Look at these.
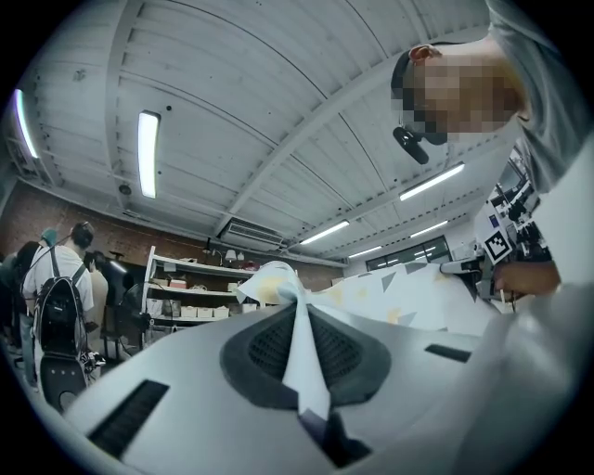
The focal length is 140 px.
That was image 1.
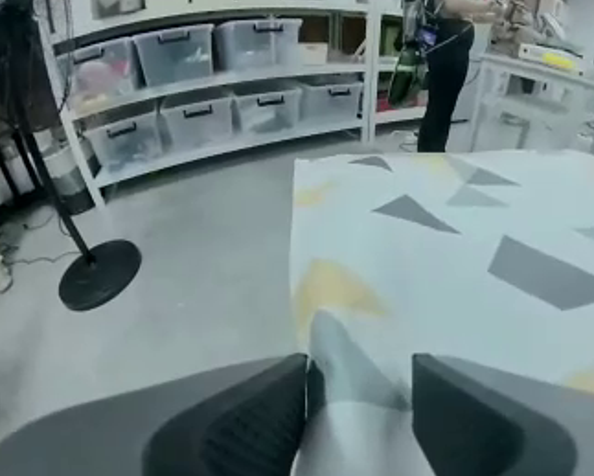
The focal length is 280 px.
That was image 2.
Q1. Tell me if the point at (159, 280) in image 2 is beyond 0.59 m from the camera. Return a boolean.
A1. true

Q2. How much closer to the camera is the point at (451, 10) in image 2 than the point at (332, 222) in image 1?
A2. 2.2 m

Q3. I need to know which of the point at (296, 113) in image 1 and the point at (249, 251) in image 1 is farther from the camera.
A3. the point at (249, 251) in image 1

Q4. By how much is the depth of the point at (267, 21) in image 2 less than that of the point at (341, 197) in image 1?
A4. 1.1 m

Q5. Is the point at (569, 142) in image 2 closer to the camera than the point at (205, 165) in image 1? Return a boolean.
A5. true

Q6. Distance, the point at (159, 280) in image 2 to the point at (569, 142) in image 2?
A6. roughly 1.8 m

